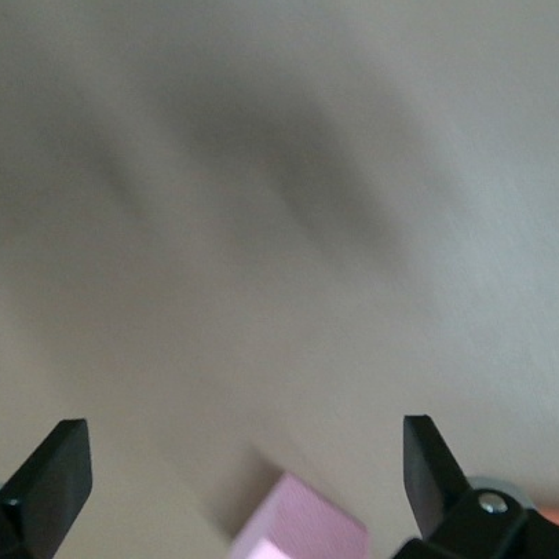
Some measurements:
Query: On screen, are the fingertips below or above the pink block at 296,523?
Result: In the picture, the fingertips are above the pink block at 296,523.
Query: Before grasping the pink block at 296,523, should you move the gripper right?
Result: Yes.
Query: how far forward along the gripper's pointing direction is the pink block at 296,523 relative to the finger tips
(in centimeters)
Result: Something like 10.3 cm.
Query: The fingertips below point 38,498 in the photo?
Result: No.
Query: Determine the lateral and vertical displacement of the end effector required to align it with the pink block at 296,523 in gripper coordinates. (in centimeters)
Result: You'd move 1.9 cm right and 10.7 cm down.
